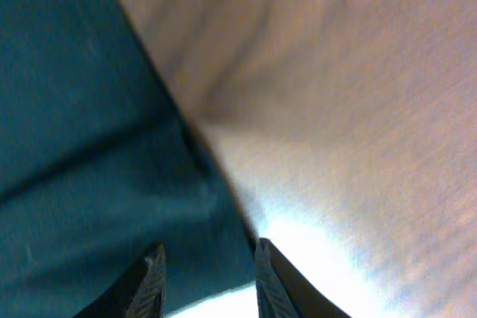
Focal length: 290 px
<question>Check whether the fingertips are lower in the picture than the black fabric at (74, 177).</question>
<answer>Yes.</answer>
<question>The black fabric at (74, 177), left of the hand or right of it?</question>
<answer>I'm going with left.</answer>
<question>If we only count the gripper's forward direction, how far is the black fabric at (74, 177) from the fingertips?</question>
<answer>Approximately 2.4in.</answer>
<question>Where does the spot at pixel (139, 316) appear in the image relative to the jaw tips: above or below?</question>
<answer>In the image, the spot at pixel (139, 316) is below the jaw tips.</answer>
